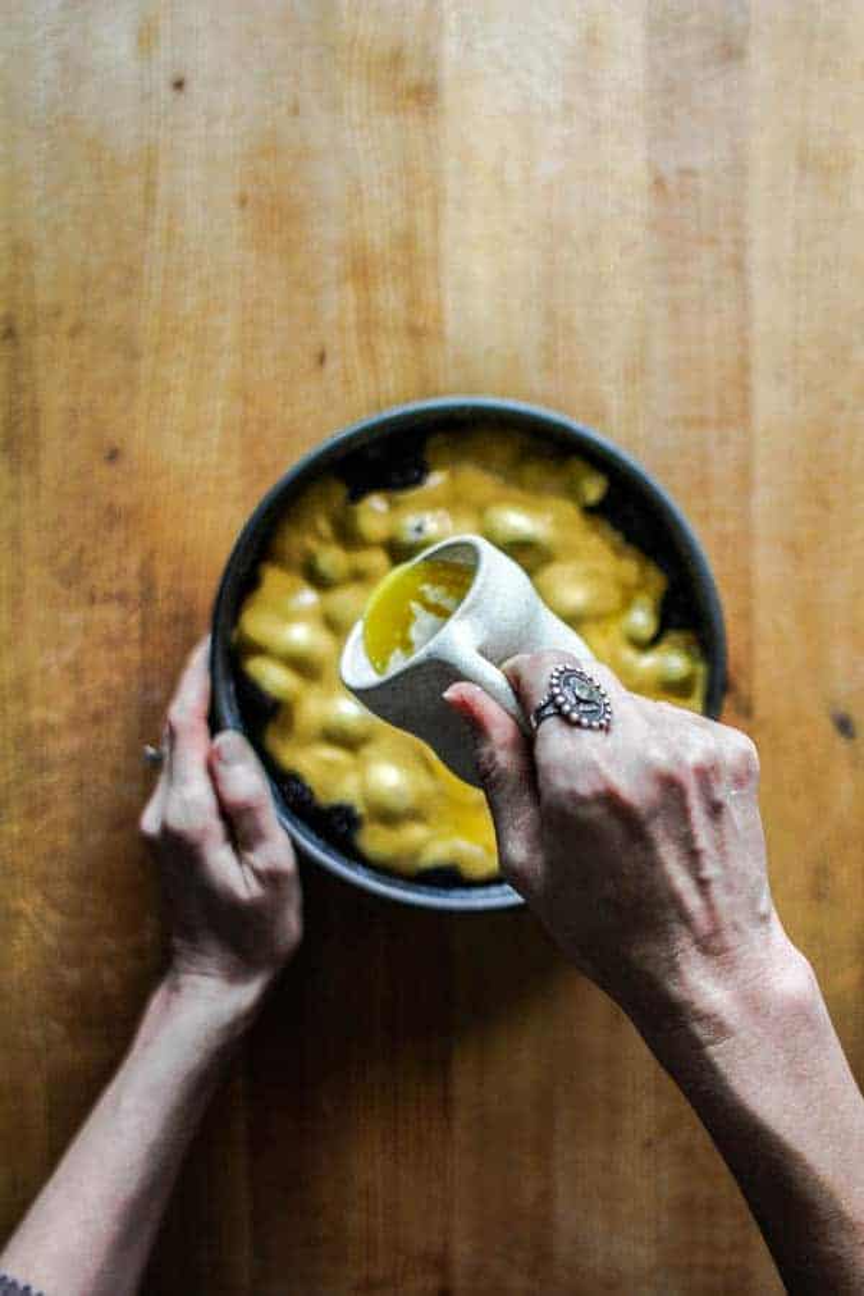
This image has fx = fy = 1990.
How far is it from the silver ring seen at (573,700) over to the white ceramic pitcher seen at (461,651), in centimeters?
around 4.7cm

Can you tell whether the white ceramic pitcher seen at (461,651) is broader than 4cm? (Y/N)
Y

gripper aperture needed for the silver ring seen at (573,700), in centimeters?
around 2.2cm

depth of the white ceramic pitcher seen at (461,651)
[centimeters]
around 70.3cm

